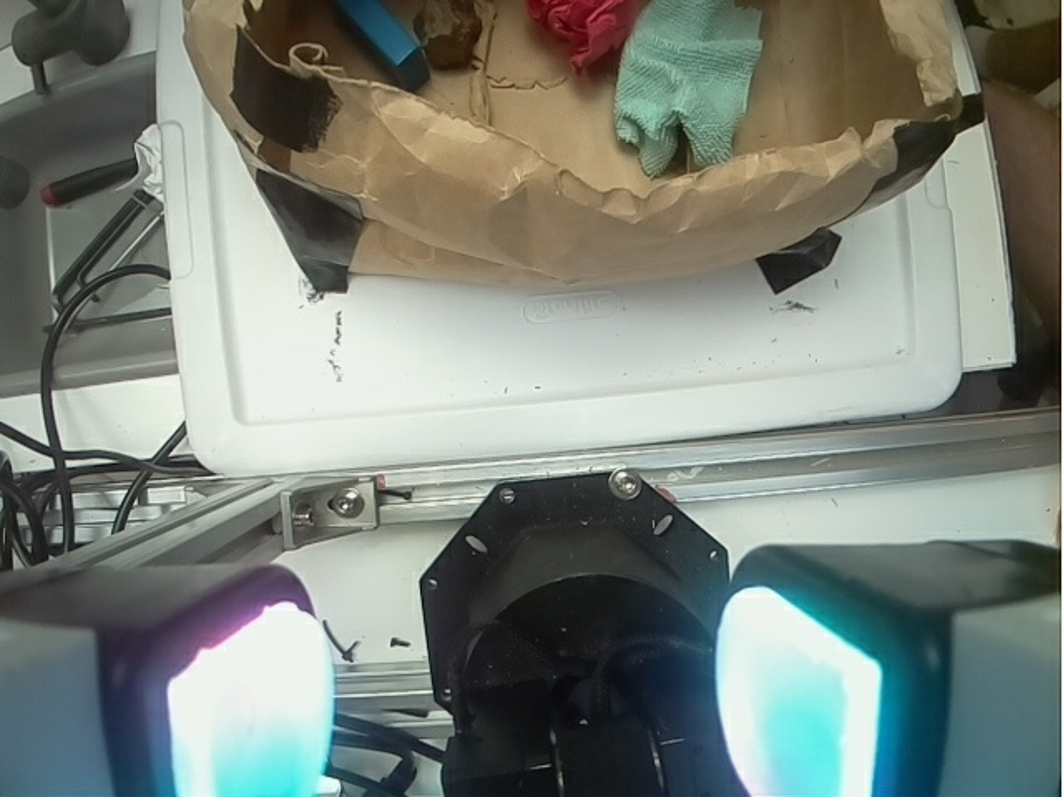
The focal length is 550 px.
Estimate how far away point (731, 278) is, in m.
0.26
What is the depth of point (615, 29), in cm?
21.6
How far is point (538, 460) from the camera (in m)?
0.26
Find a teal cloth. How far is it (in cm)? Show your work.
Position in the image: (691, 50)
Opposite edges: (620, 74), (746, 99)
Apparent size = sqrt((746 - 620)^2 + (99 - 74)^2) = 128 px
Actual size ≈ 5.2 cm
Distance = focal length * actual size / apparent size = 550 * 5.2 / 128 = 22.3 cm
